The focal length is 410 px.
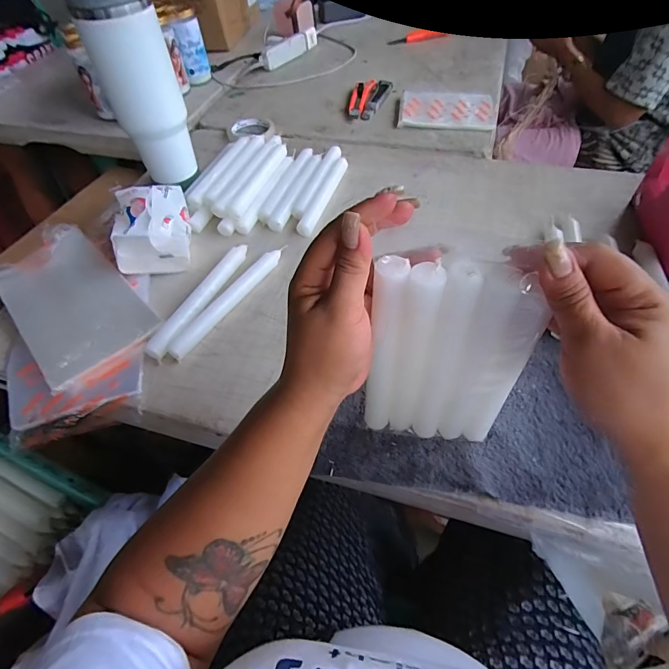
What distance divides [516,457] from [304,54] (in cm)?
107.2

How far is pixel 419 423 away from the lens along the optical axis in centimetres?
37.6

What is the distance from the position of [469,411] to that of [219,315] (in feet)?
1.03

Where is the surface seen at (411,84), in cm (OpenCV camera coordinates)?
(16.7, -54.1, 89.0)

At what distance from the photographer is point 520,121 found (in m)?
1.10

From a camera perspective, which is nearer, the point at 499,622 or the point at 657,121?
the point at 499,622

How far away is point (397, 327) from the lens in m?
0.29

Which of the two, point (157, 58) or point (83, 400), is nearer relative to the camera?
point (83, 400)

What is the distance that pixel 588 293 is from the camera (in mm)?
213

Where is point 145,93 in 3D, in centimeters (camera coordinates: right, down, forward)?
(-26.2, -33.3, 57.0)

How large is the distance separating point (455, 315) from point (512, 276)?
43 mm

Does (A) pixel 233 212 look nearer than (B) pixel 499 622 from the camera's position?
No

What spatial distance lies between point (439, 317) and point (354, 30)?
3.761 ft

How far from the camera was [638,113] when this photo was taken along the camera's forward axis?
0.96 meters

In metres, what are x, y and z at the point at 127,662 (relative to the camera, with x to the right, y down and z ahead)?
(-0.112, 0.177, 0.222)

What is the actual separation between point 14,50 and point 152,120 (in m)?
0.86

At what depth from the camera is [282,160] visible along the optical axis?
2.282ft

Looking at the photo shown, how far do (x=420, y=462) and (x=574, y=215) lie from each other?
0.44 metres

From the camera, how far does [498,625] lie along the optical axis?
0.41m

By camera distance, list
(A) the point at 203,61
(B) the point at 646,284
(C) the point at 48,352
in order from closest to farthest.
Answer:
(B) the point at 646,284 < (C) the point at 48,352 < (A) the point at 203,61

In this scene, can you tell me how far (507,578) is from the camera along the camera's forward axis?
17.61 inches

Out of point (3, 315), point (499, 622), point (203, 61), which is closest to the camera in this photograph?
point (499, 622)

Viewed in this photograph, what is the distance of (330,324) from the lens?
0.23 meters
